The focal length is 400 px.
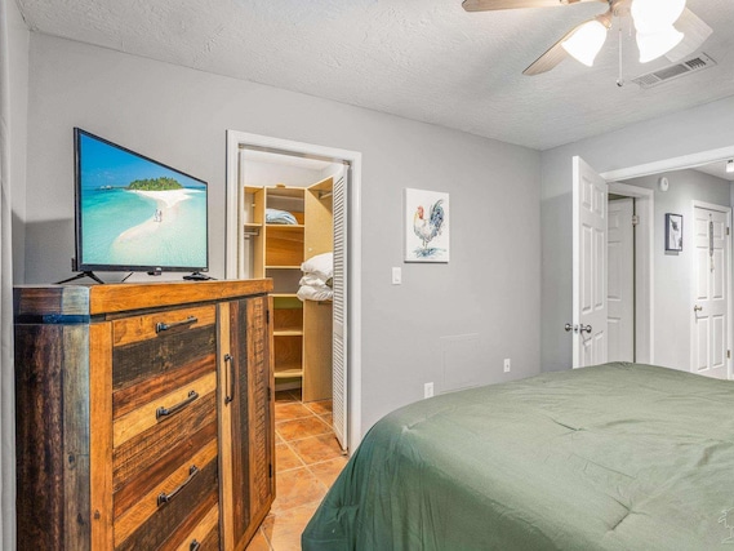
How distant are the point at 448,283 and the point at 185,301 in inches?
90.4

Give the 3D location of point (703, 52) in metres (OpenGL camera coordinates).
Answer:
(1.77, 1.18, -2.05)

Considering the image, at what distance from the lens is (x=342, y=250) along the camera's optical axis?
2950mm

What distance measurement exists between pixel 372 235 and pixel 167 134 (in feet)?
4.59

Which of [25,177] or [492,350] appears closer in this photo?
[25,177]

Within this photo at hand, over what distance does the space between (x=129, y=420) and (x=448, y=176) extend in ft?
9.16

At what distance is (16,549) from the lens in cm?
93

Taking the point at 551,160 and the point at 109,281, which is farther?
the point at 551,160

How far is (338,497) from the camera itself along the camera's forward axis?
1.53 metres

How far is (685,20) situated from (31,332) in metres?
2.33

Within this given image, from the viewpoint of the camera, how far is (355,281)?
2814mm

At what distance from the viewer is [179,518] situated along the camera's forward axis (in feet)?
4.30

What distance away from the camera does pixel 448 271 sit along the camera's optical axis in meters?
3.24

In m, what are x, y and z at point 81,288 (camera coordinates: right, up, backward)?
(-0.66, -0.03, -0.95)

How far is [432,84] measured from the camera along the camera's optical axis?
246 centimetres

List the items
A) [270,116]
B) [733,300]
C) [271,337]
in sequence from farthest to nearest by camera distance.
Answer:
[733,300] > [270,116] > [271,337]

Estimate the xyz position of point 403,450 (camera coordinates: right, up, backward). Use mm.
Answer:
(115, -550, -1249)

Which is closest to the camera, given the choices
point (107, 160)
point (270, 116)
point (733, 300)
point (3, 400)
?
point (3, 400)

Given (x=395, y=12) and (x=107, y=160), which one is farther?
(x=395, y=12)

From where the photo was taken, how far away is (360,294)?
282 centimetres

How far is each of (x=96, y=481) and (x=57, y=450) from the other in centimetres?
11

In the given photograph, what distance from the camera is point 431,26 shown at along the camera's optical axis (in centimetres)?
187

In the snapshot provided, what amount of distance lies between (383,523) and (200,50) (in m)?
2.33
